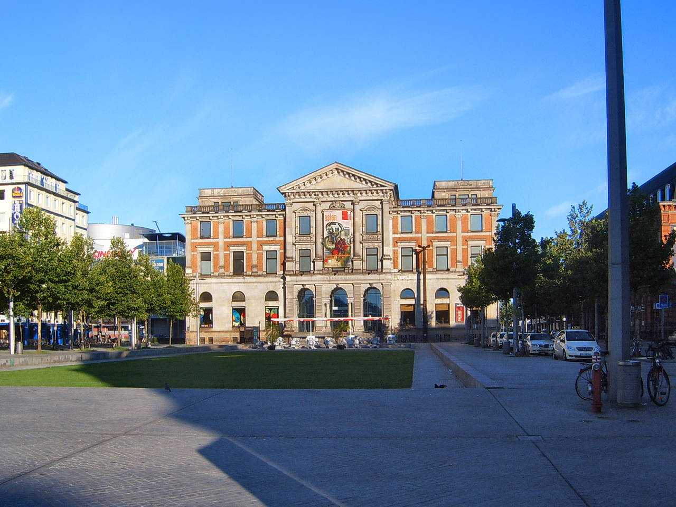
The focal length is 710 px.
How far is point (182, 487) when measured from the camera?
7.11 metres

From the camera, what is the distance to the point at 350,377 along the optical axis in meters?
21.7

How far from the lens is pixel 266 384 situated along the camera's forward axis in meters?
19.0

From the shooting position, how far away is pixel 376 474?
303 inches

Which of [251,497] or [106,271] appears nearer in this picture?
[251,497]

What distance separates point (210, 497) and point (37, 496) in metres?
1.66

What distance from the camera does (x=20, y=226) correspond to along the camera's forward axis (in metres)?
43.2

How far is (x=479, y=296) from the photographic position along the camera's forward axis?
5647cm

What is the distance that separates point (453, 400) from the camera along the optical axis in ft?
45.5

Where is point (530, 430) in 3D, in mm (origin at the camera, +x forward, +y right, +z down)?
(10141, 2767, 2547)

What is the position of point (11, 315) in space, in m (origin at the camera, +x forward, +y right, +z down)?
(38.22, -17.67, 3.36)

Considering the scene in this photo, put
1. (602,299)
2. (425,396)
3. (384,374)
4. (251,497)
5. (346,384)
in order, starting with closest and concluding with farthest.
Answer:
(251,497) → (425,396) → (346,384) → (384,374) → (602,299)

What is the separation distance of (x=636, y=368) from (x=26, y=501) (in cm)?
977

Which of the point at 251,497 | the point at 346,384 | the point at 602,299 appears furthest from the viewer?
the point at 602,299

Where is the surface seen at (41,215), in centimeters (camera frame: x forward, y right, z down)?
(4341, -1821, -236)

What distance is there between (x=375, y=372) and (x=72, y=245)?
3421cm

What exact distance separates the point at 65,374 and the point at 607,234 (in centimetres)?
2443

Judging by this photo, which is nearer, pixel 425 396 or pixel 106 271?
pixel 425 396

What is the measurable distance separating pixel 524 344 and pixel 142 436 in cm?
3066

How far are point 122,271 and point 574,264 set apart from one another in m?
35.4

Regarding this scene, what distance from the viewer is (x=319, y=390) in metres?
16.6

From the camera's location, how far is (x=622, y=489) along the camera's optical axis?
22.5 feet

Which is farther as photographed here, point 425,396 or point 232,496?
point 425,396
